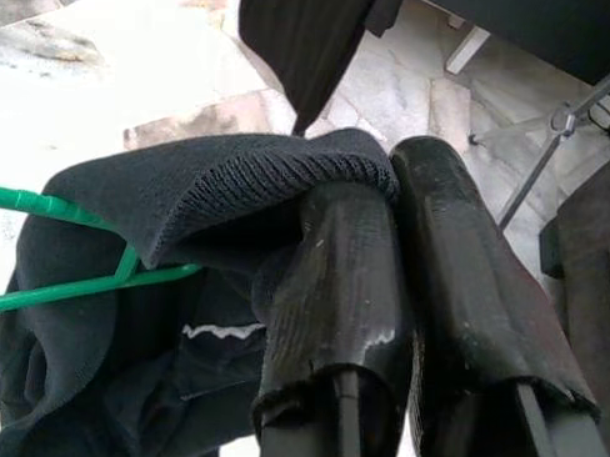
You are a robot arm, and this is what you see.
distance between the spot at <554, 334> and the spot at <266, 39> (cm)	110
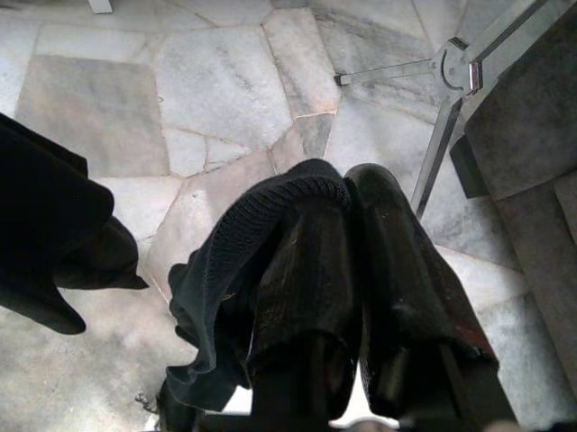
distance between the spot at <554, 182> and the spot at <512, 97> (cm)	17
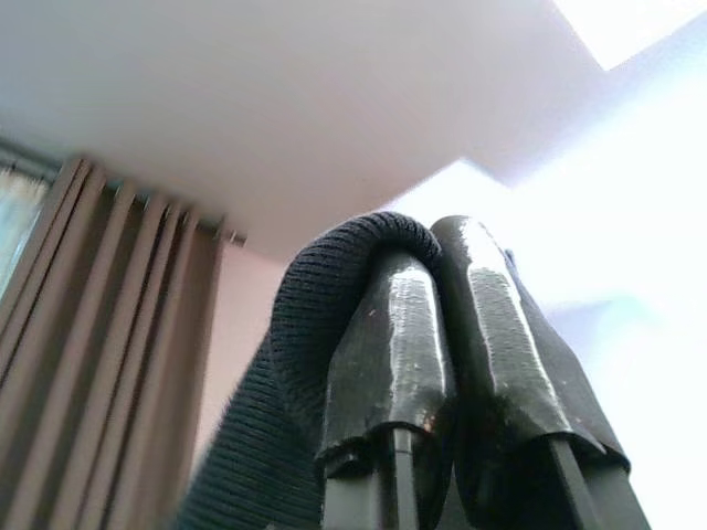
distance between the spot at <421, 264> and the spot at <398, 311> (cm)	2
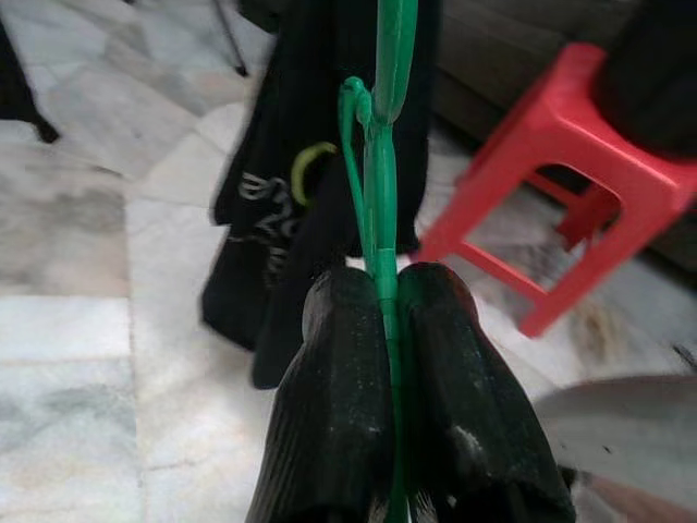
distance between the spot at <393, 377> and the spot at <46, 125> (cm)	107
